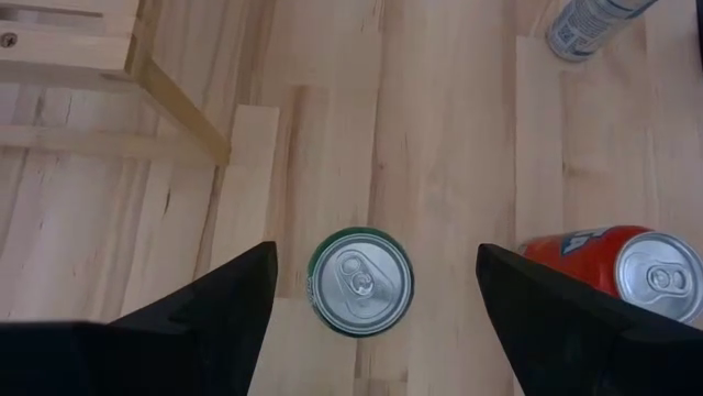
[request] Shift needed to aim at the red can at column 615, row 270, excluding any forward motion?
[reply] Right 14.4 centimeters / down 5.3 centimeters
